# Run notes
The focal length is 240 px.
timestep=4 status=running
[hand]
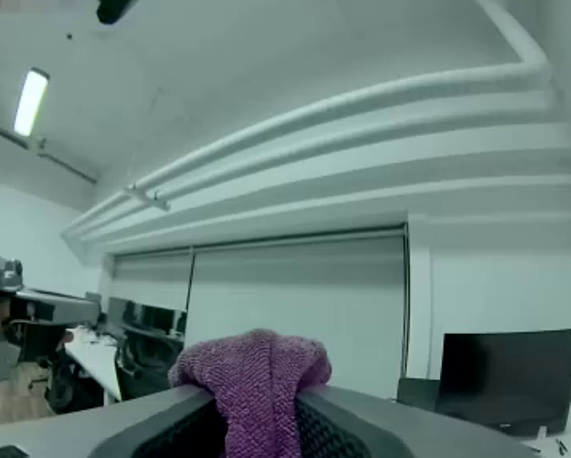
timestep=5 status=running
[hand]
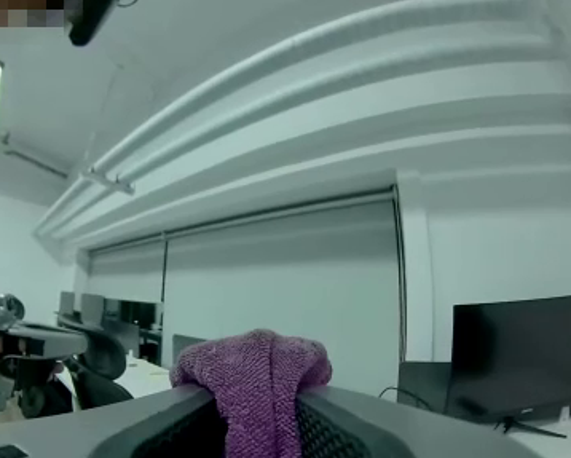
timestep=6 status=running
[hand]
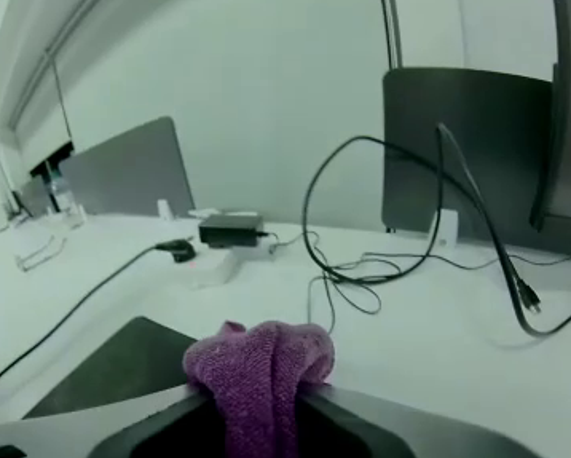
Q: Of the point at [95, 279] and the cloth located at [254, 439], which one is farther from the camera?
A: the point at [95, 279]
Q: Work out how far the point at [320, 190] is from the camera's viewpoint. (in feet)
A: about 2.3 ft
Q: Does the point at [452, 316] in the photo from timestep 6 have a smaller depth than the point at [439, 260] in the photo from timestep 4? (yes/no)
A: yes
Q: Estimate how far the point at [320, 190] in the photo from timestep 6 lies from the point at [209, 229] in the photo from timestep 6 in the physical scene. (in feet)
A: about 1.5 ft
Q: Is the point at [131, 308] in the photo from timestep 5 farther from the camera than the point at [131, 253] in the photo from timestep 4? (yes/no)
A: no
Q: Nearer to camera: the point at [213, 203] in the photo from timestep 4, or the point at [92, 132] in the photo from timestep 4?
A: the point at [213, 203] in the photo from timestep 4
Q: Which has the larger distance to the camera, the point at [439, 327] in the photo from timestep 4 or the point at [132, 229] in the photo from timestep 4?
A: the point at [132, 229] in the photo from timestep 4
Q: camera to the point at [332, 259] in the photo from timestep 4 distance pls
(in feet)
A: about 5.0 ft
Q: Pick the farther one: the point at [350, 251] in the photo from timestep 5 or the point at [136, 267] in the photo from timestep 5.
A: the point at [136, 267] in the photo from timestep 5
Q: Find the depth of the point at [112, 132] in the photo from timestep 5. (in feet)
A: about 7.6 ft
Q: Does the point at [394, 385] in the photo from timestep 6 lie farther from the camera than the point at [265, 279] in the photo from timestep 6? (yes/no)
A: no
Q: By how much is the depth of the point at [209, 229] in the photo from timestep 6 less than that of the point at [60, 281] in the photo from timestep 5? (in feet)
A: 6.7 ft
